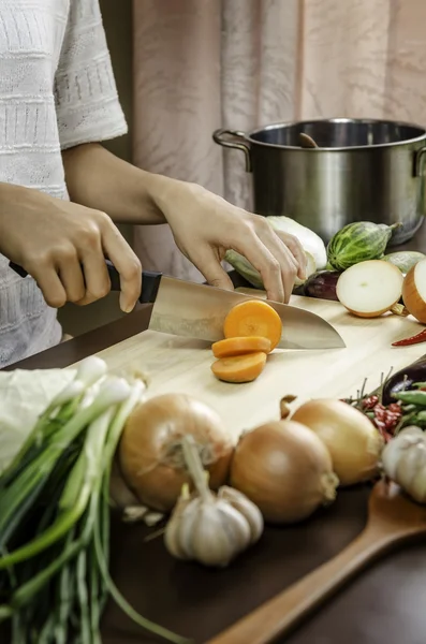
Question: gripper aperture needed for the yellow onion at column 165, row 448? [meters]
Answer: 0.078 meters

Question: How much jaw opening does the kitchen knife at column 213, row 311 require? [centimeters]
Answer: 5.0 centimeters

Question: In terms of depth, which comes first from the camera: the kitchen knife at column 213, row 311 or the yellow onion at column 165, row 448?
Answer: the yellow onion

